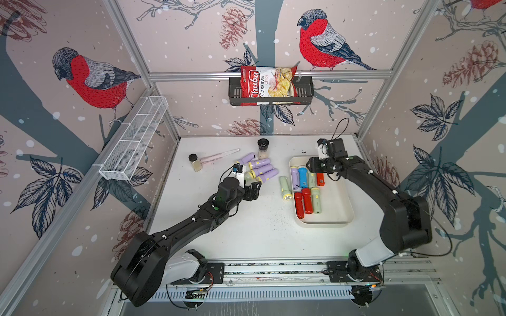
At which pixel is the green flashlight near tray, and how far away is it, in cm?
(286, 187), 96.5 cm
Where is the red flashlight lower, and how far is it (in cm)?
(306, 192), 94.4 cm
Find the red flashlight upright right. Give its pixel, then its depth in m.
(298, 196), 0.918 m
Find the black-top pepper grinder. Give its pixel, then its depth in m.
(263, 143), 1.038 m
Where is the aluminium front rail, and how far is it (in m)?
(302, 272), 0.760 m
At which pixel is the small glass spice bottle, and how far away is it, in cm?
(193, 158), 99.7 cm
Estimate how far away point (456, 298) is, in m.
0.69
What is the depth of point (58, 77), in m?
0.55
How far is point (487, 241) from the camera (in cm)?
57.6
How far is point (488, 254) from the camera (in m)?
0.57
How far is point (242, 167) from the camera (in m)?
0.76
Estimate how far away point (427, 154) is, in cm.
76.3
